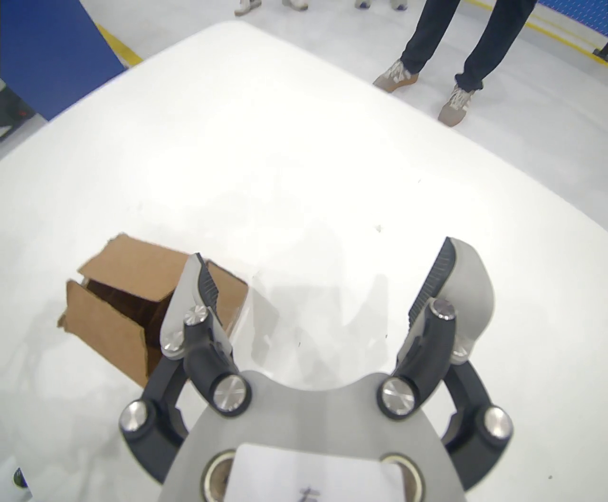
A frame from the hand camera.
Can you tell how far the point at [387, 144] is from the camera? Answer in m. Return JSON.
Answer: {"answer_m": 0.292}
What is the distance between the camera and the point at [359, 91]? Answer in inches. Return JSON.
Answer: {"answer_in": 13.2}
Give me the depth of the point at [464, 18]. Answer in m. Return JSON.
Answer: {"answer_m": 1.684}
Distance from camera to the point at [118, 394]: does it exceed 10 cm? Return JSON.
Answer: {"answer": true}
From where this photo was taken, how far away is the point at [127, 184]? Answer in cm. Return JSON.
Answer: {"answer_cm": 27.9}
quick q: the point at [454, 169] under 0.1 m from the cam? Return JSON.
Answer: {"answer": false}
